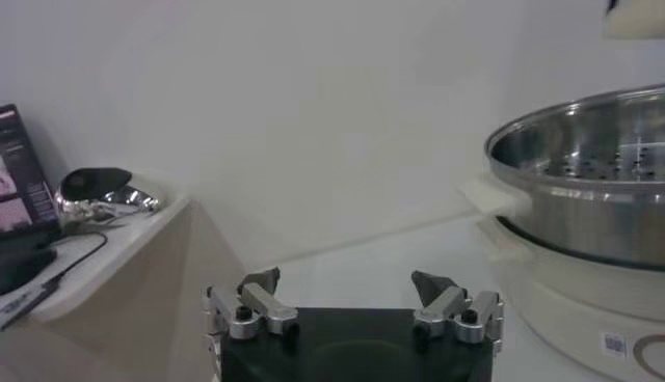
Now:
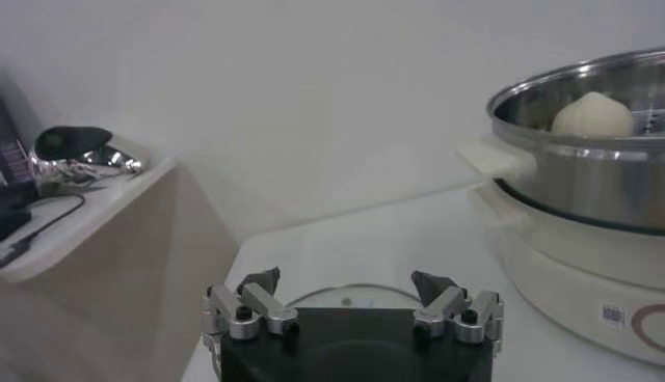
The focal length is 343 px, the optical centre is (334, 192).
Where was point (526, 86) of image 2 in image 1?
[518, 125]
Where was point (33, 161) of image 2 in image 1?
[58, 201]
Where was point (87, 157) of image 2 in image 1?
[108, 197]
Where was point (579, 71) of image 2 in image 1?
[567, 109]
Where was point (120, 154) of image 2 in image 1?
[138, 192]
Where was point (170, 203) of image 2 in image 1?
[185, 238]
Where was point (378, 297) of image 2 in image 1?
hidden
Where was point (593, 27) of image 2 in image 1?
[582, 65]
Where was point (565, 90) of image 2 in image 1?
[556, 129]
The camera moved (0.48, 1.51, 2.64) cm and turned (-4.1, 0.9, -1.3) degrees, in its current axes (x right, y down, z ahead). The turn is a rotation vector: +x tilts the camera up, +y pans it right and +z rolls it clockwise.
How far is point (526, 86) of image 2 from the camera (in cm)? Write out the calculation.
Same point in image 1: (518, 125)
Lens distortion: small
Corrected for the turn = (518, 125) rotated by (4.1, -0.9, 1.3) degrees = (516, 104)
Disparity in y = 104 − 86 = 18 px
Pixels from centre = 104 − 192 = -88 px
Depth = (focal length × move down − pixels from centre × move ahead) ÷ disparity = (343 × 1.51 − (-88) × 2.64) ÷ 18 = (517.93 − (-232.32)) ÷ 18 = 750.25 ÷ 18 = 41.7 cm
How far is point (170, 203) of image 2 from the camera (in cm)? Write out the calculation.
Same point in image 1: (185, 238)
Lens distortion: small
Corrected for the turn = (185, 238) rotated by (4.1, -0.9, 1.3) degrees = (179, 210)
Disparity in x = 179 − 170 = 9 px, too small to triangulate
Depth by eye ≈ 70.7 cm
